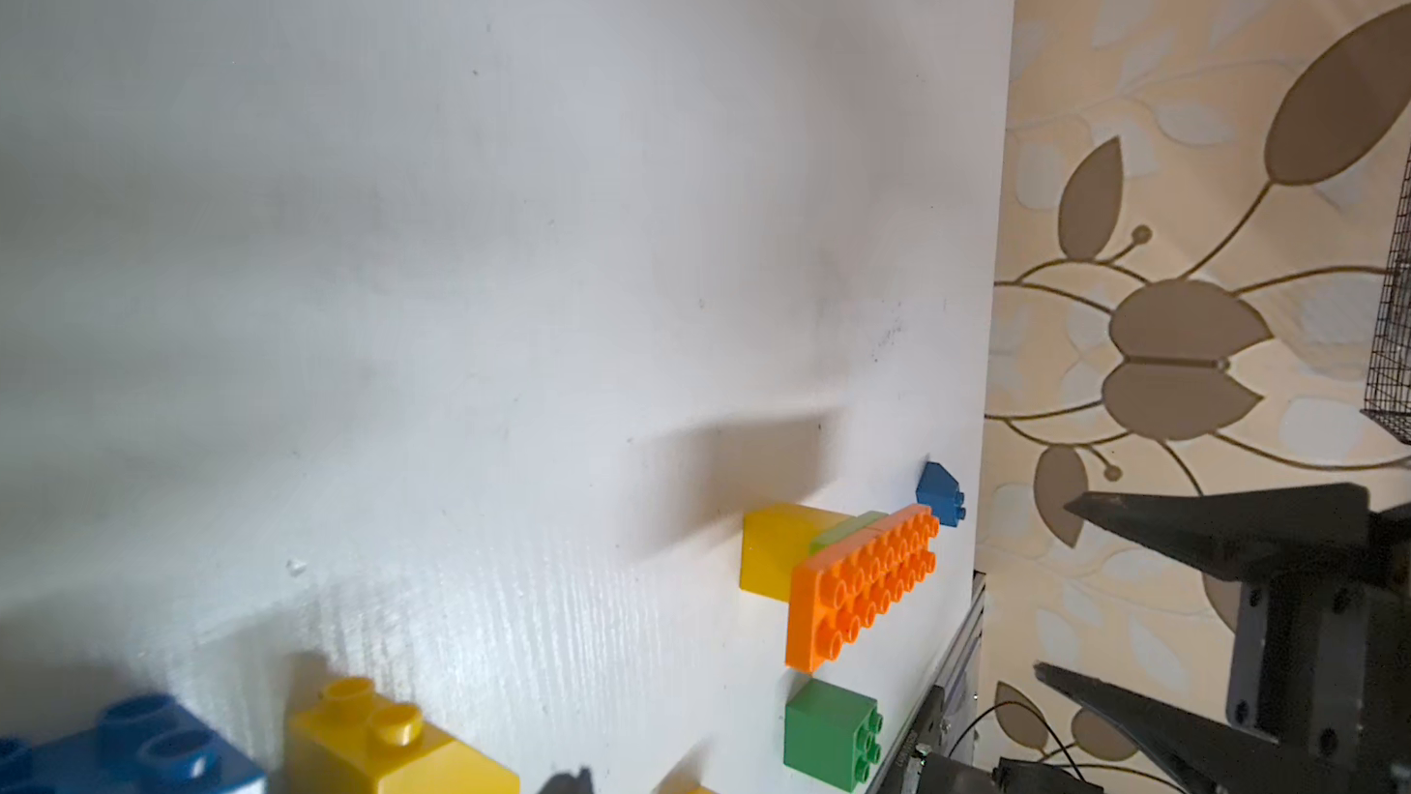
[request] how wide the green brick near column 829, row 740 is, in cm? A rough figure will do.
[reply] Something like 5 cm.
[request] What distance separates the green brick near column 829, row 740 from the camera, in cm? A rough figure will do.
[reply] Roughly 32 cm from the viewpoint.
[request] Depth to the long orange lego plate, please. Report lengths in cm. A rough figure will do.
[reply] Looks like 22 cm.
